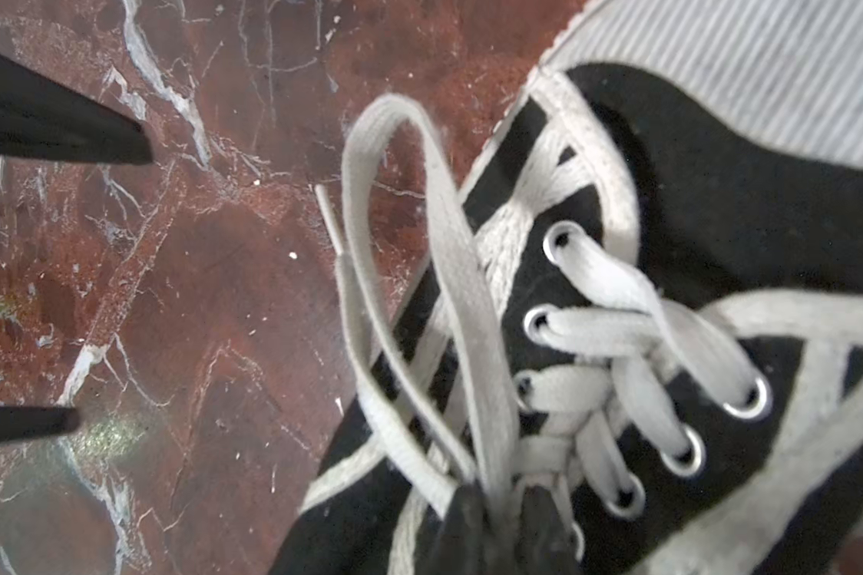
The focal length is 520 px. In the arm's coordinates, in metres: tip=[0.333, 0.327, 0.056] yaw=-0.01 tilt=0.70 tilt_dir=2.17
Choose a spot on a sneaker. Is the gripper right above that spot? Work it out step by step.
Sneaker: pixel (741, 236)
Spot straight below the gripper: (489, 509)
Error right in the image ≈ 0.044 m
Error up in the image ≈ 0.046 m
Image right, in the arm's axes = (cos(yaw), sin(yaw)) = (cos(-0.01), sin(-0.01)) = (1.000, -0.010)
Image up, in the arm's axes = (-sin(yaw), cos(yaw)) = (0.010, 1.000)
Move = error right * image right + error up * image up = 0.044 * (1.000, -0.010) + 0.046 * (0.010, 1.000) = (0.044, 0.046) m
New position = tip + move = (0.333, 0.327) + (0.044, 0.046) = (0.377, 0.373) m
Distance to move = sqrt(0.044^2 + 0.046^2) = 0.064 m
Lined up (within 0.02 m)? 0.064 >= 0.02, so no
